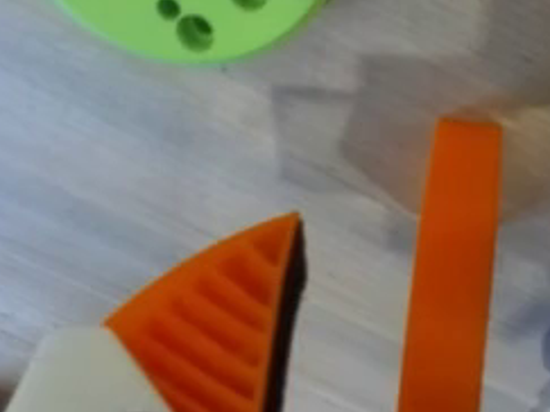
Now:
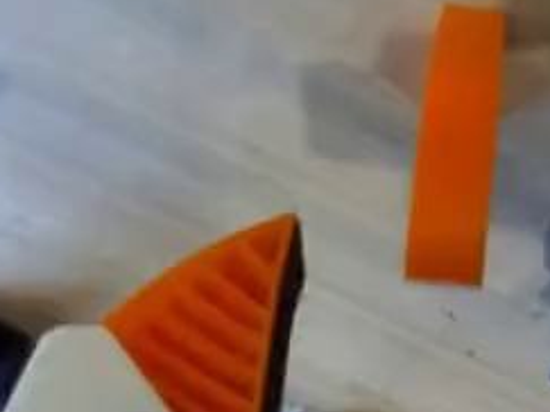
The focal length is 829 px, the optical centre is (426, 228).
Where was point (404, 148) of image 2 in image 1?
[400, 253]
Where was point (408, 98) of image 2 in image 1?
[402, 206]
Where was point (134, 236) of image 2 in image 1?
hidden
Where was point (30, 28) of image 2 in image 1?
[13, 134]
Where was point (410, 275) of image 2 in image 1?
out of view
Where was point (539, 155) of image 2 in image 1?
[537, 261]
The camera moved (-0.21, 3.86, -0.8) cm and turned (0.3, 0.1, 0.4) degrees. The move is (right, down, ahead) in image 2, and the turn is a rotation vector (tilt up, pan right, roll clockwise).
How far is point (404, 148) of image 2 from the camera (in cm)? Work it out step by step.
Match in image 1: (400, 253)
Lens distortion: small
With the camera's turn undone = (400, 253) rotated by (-0.3, -0.1, -0.4) degrees = (399, 258)
Parallax in y = 258 - 148 = 110 px
Pixels from centre = 258 - 228 = 30 px
Depth = (focal length · move down - pixels from centre · move ahead) / parallax = (829 · 3.86 - 30 · (-0.8)) / 110 = (3199.94 - (-24)) / 110 = 3223.94 / 110 = 29.3 cm
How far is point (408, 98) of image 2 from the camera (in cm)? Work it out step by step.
Match in image 1: (402, 206)
Lens distortion: small
With the camera's turn undone = (402, 206) rotated by (-0.3, -0.1, -0.4) degrees = (400, 211)
Parallax in y = 211 - 98 = 113 px
Pixels from centre = 211 - 228 = -17 px
Depth = (focal length · move down - pixels from centre · move ahead) / parallax = (829 · 3.86 - (-17) · (-0.8)) / 113 = (3199.94 - 13.6) / 113 = 3186.34 / 113 = 28.2 cm
